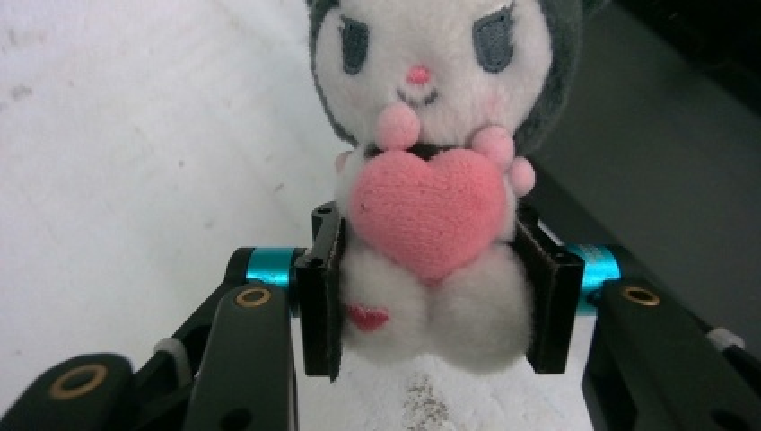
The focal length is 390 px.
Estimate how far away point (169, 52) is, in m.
0.191
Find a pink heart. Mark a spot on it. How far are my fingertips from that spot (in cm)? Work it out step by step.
Where the fingertips would meet: pixel (411, 237), depth ~ 11.2 cm
Pink heart: pixel (431, 180), depth ~ 7.4 cm
Ahead = object depth - fingertip depth = 7.4 - 11.2 = -3.8 cm
Right of the fingertips ~ 0.1 cm
Down from the fingertips ~ -1.3 cm
Straight-line distance = sqrt(ahead**2 + right**2 + down**2) = sqrt((-3.8)**2 + 0.1**2 + (-1.3)**2) = 4.0 cm
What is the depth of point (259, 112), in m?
0.184
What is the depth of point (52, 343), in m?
0.147
